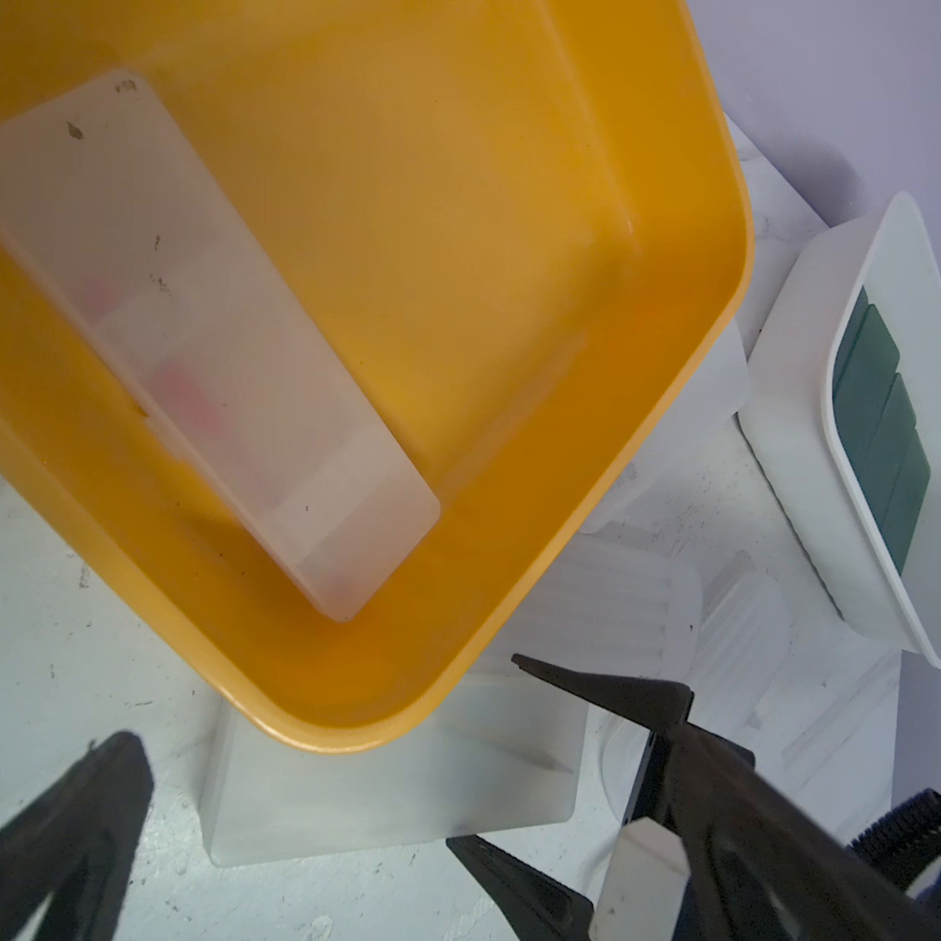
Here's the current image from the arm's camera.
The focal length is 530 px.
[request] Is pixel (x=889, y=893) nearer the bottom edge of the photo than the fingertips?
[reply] Yes.
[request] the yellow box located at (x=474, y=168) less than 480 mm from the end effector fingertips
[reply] Yes.
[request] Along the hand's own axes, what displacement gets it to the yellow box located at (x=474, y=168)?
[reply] Right by 31 mm; up by 92 mm; forward by 263 mm.
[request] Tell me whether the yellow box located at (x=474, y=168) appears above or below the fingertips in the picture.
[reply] Above.
